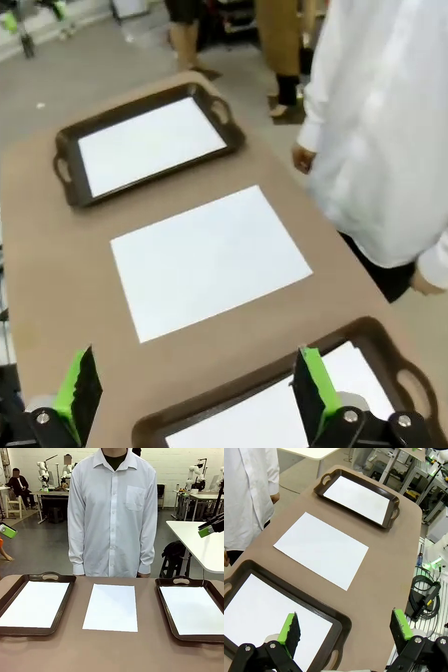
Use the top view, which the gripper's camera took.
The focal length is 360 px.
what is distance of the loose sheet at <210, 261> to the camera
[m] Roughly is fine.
It's about 0.60 metres away.
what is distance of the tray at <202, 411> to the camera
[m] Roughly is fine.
It's about 0.47 metres away.
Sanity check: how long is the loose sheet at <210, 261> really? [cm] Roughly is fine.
close to 30 centimetres
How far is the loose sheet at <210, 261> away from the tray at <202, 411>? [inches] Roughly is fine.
10 inches or so.
